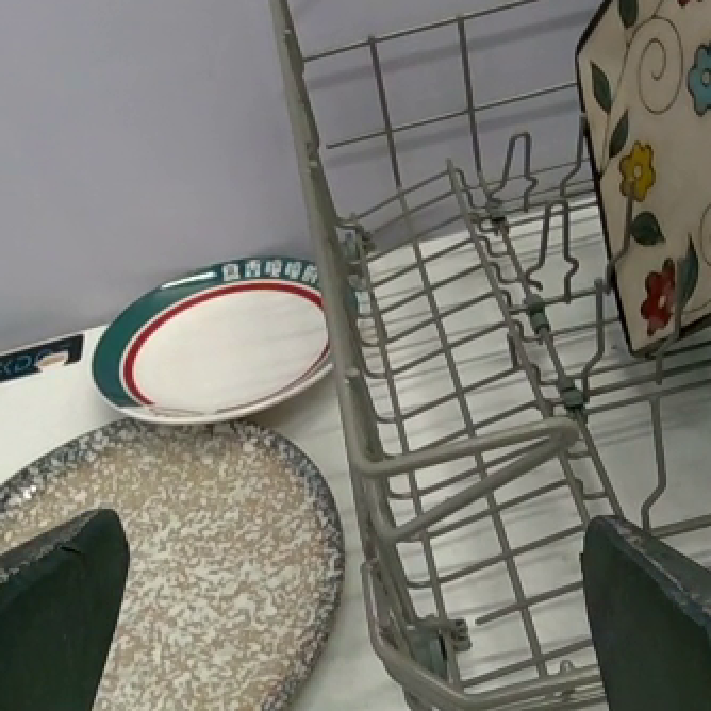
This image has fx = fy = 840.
### So in this frame, is the speckled grey plate at x=228, y=514 off to the left or the right of the gripper?
(A) right
(B) left
B

### Does pushing the gripper 3 inches ahead make its fingertips overshoot the speckled grey plate at x=228, y=514?
(A) Yes
(B) No
B

